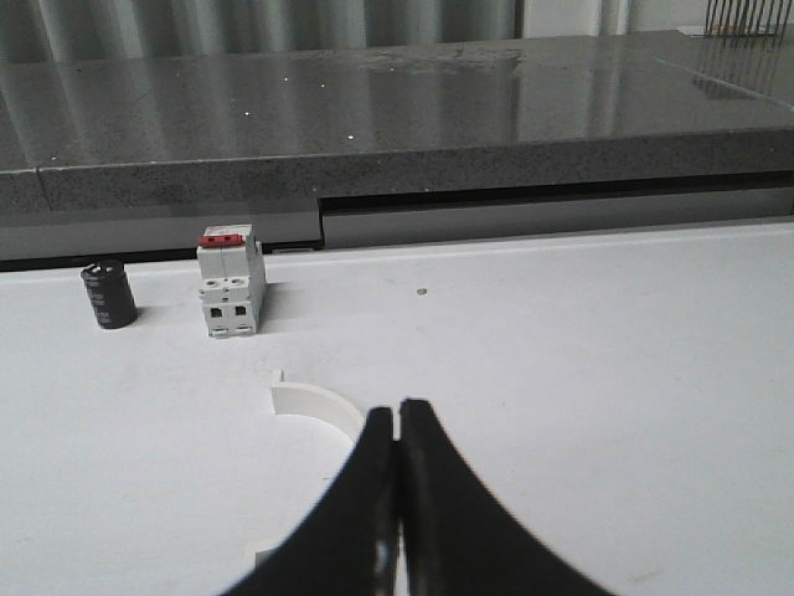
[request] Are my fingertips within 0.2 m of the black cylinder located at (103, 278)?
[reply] nope
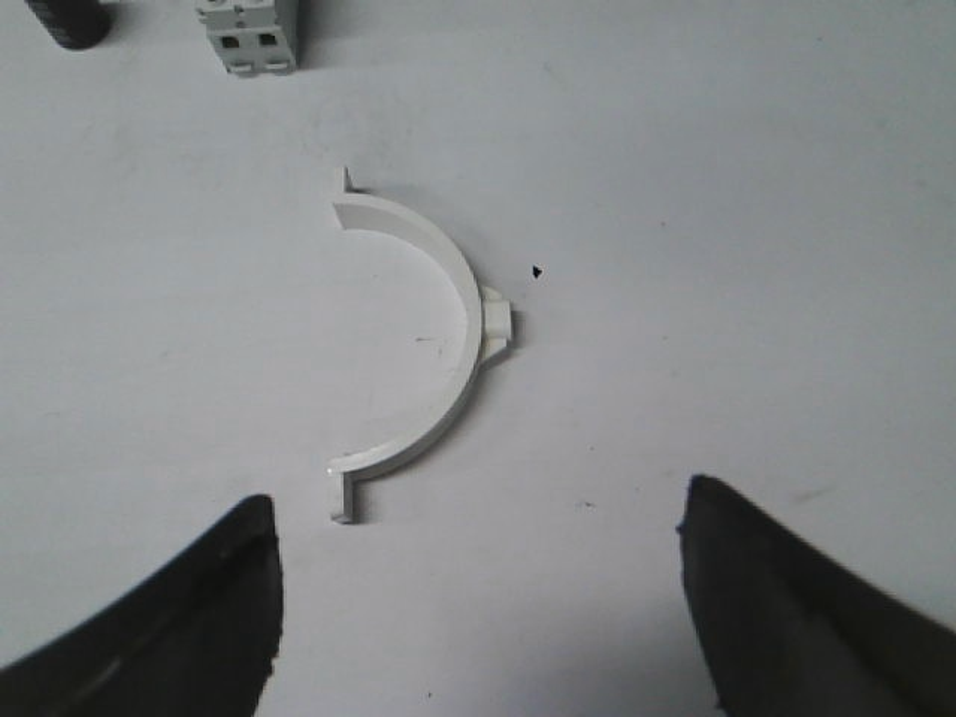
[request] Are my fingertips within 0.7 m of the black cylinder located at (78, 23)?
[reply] yep
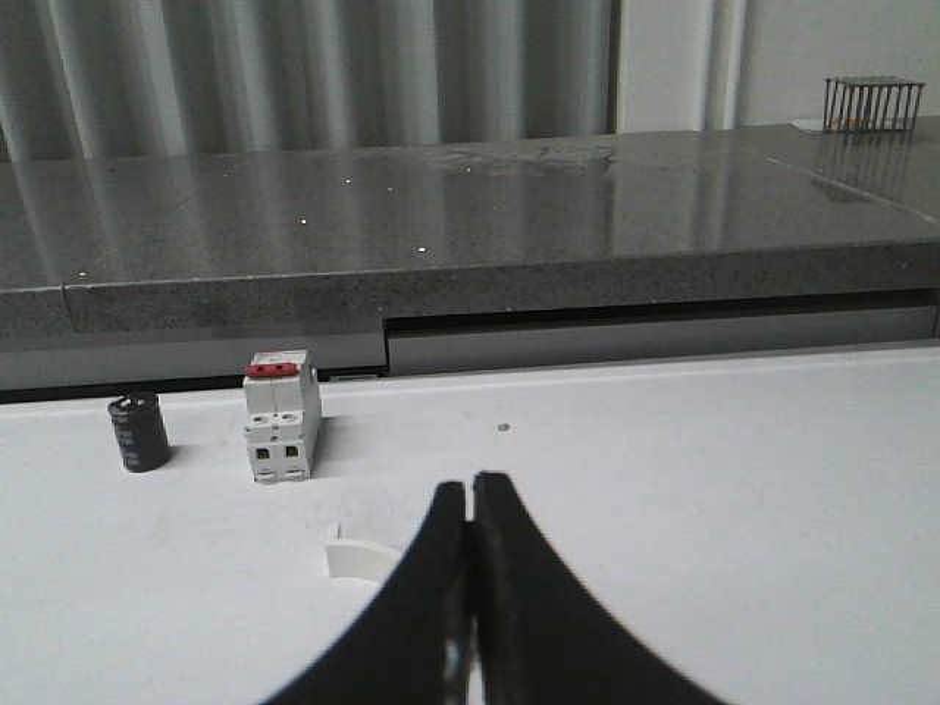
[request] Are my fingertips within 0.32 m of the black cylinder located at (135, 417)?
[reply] nope
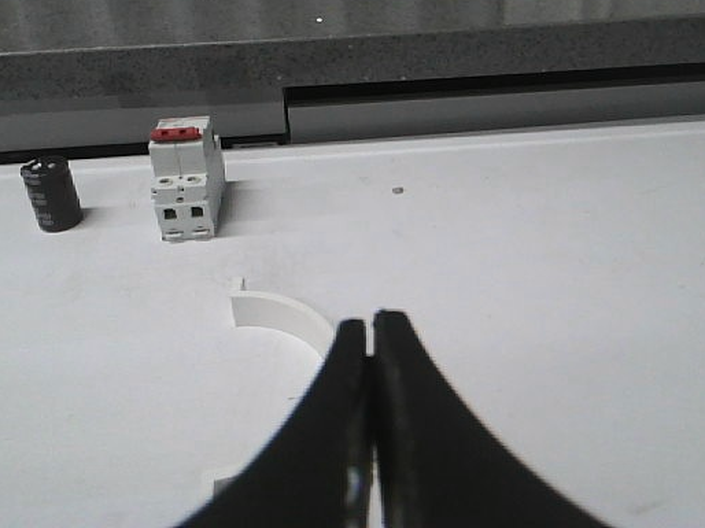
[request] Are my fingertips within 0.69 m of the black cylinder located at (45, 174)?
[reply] yep
